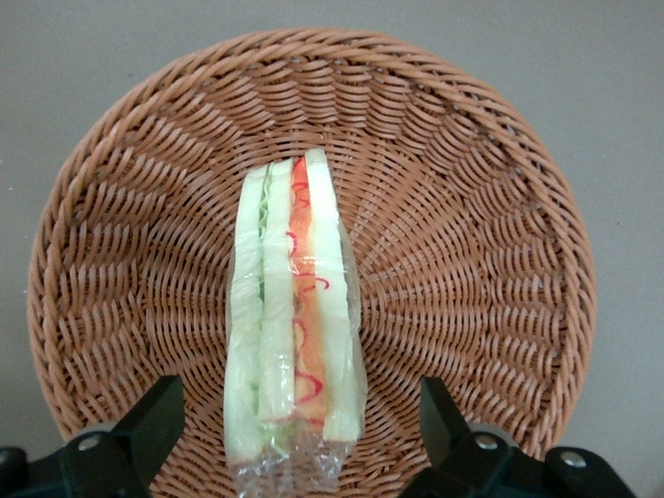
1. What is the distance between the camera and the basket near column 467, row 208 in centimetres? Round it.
about 24 cm
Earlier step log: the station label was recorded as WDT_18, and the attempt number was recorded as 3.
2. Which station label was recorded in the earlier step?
The recorded station label was WDT_18.
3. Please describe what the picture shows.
A sandwich in clear plastic packaging lies in a round brown woven basket on a grey surface, with two black gripper fingers visible at the lower edge.
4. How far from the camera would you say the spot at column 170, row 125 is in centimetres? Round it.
about 20 cm
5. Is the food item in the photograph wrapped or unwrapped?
Wrapped in clear plastic
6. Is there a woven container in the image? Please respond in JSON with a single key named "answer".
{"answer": "yes"}
